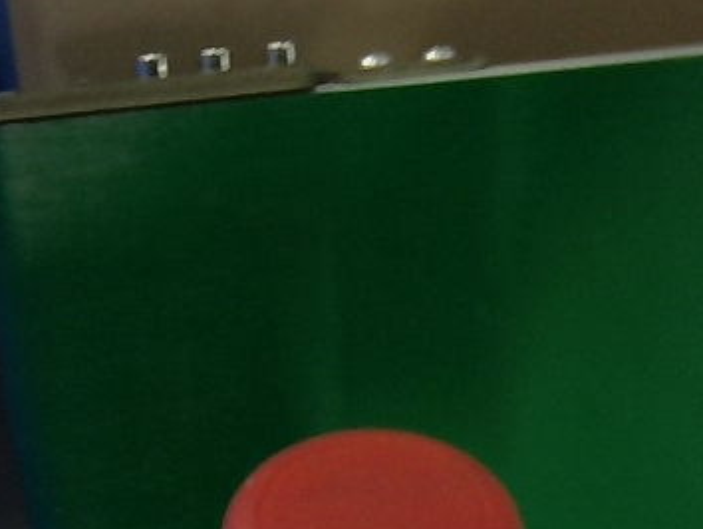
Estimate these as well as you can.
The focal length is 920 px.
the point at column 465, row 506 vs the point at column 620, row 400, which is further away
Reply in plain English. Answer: It's the point at column 620, row 400.
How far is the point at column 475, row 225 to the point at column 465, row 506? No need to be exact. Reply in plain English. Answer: I'd say 9 centimeters.
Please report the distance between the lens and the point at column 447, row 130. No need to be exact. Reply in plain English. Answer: 21 centimeters.
